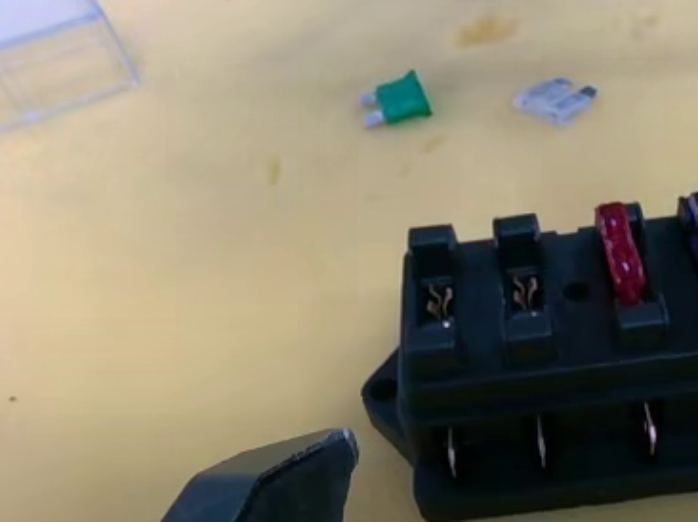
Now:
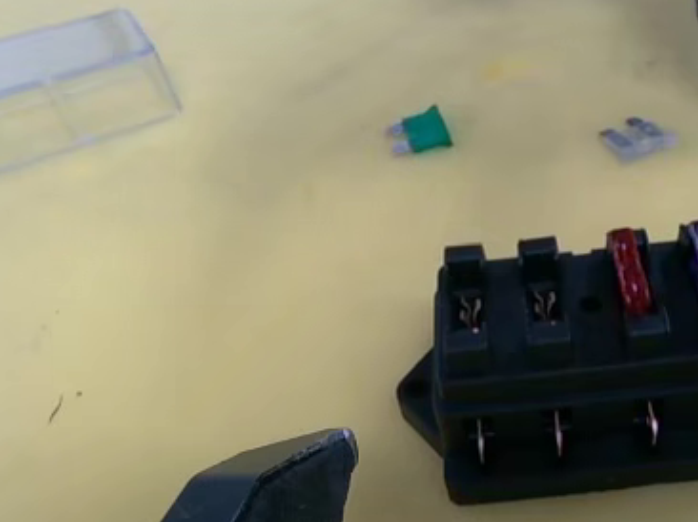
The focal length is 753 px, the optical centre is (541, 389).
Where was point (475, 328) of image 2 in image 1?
[446, 322]
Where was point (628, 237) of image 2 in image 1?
[618, 212]
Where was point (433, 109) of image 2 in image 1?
[411, 75]
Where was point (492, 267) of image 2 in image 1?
[464, 251]
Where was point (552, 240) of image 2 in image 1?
[532, 218]
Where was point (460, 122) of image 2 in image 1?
[440, 90]
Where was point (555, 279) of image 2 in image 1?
[537, 262]
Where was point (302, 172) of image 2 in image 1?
[266, 147]
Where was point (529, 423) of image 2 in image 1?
[508, 430]
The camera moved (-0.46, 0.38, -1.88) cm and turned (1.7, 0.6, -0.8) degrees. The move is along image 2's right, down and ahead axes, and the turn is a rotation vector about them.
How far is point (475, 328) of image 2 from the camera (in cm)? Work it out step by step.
Match in image 1: (446, 322)
Lens distortion: small
With the camera's turn undone = (446, 322) rotated by (-1.7, -0.6, 0.8) degrees = (439, 343)
Shift in x = 439 - 475 = -36 px
Pixels from centre = 439 - 541 = -102 px
Depth = (focal length × move right - pixels from centre × move ahead) / shift = (753 × (-0.46) - (-102) × (-1.88)) / (-36) = (-346.38 - 191.76) / (-36) = -538.14 / (-36) = 14.9 cm
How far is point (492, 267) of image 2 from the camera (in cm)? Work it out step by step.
Match in image 1: (464, 251)
Lens distortion: small
With the camera's turn undone = (464, 251) rotated by (-1.7, -0.6, 0.8) degrees = (458, 273)
Shift in x = 458 - 492 = -34 px
Pixels from centre = 458 - 541 = -83 px
Depth = (focal length × move right - pixels from centre × move ahead) / shift = (753 × (-0.46) - (-83) × (-1.88)) / (-34) = (-346.38 - 156.04) / (-34) = -502.42 / (-34) = 14.8 cm
